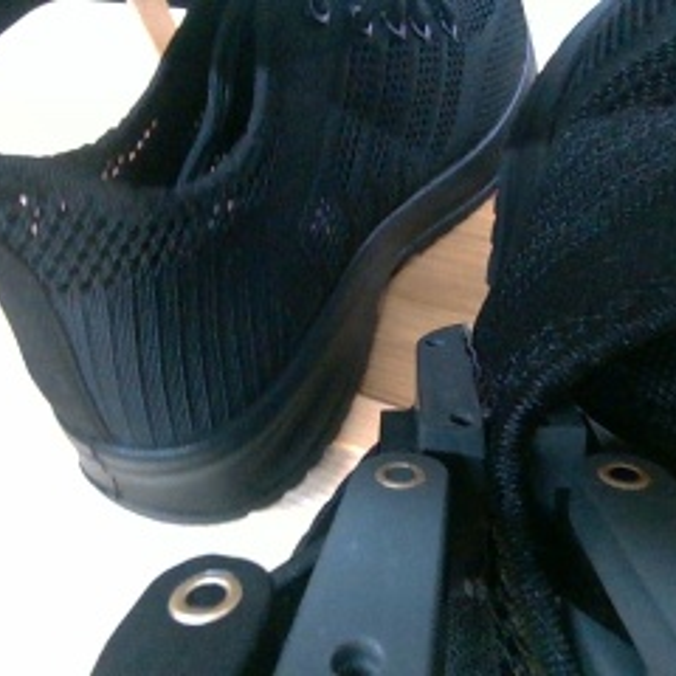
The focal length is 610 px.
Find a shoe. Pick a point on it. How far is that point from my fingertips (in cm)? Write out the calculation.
Where the fingertips would meet: pixel (470, 373), depth ≈ 11.2 cm
Shoe: pixel (192, 246), depth ≈ 14.6 cm
Forward = object depth − fingertip depth = 14.6 − 11.2 = 3.4 cm
Right of the fingertips ≈ -6.3 cm
Down from the fingertips ≈ -2.8 cm
Total distance = √(forward² + right² + down²) = √(3.4² + (-6.3)² + (-2.8)²) = 7.7 cm
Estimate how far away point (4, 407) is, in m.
0.247
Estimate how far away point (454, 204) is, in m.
0.257
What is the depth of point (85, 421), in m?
0.158
